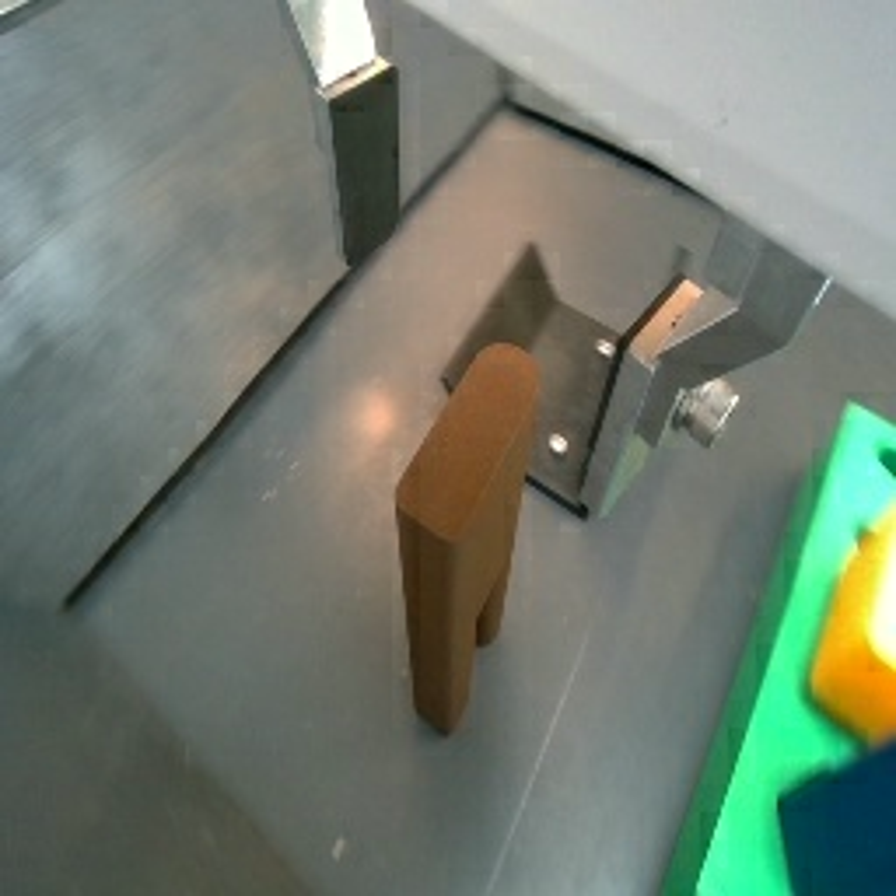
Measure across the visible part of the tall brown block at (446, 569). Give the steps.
Real size ≈ 15.0 cm
Edges: (421, 714), (484, 352)
Apparent size = √((484 − 421)² + (714 − 352)²) = 367 px
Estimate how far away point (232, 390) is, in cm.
36.7
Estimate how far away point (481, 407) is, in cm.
18.0
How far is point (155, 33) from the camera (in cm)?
35.3
